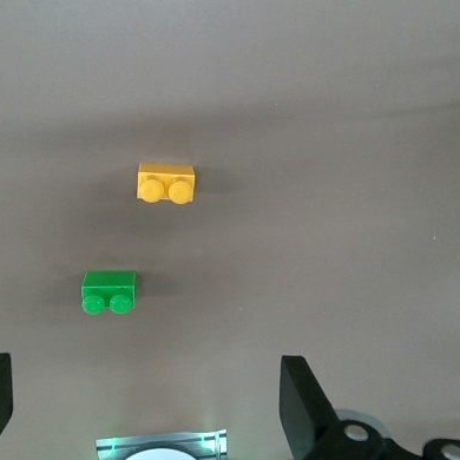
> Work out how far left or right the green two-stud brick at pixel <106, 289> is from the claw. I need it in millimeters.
74 millimeters to the left
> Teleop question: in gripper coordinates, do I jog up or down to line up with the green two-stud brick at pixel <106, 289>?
down
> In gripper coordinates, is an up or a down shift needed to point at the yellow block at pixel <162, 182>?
up
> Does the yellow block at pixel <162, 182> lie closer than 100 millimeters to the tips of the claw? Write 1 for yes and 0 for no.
0
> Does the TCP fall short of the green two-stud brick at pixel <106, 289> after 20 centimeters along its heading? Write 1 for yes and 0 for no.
1
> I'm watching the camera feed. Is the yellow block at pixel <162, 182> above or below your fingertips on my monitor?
above
